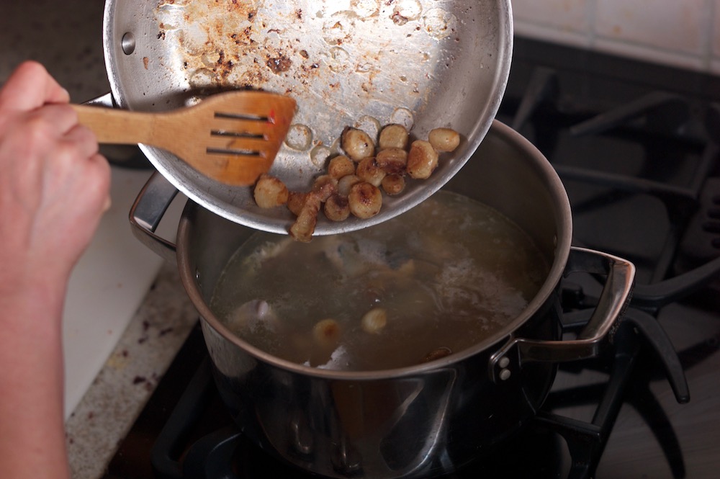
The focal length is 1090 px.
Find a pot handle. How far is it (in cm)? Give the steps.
Pixel: (593, 326)
Endpoints: (495, 381), (632, 264)
Size in the image = sqrt((632 - 495)^2 + (381 - 264)^2) = 180 px
Real size: about 11.4 cm
Distance = focal length * real size / size in the image = 1090 * 11.4 / 180 = 69.0 cm
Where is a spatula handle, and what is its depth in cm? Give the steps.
Pixel: (117, 124)
Endpoints: (78, 117), (152, 131)
Size in the image = sqrt((152 - 78)^2 + (131 - 117)^2) = 75 px
Real size: about 4.6 cm
Distance = focal length * real size / size in the image = 1090 * 4.6 / 75 = 66.9 cm
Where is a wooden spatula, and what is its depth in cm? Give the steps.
Pixel: (204, 132)
Endpoints: (81, 123), (286, 134)
Size in the image = sqrt((286 - 81)^2 + (134 - 123)^2) = 205 px
Real size: about 13.9 cm
Distance = focal length * real size / size in the image = 1090 * 13.9 / 205 = 73.9 cm
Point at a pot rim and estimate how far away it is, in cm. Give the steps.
Pixel: (433, 364)
Endpoints: (222, 336), (571, 240)
Size in the image = sqrt((571 - 222)^2 + (336 - 240)^2) = 362 px
Real size: about 23.3 cm
Distance = focal length * real size / size in the image = 1090 * 23.3 / 362 = 70.2 cm
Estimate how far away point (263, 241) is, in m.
0.954
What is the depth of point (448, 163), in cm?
81.1
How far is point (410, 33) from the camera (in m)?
0.814
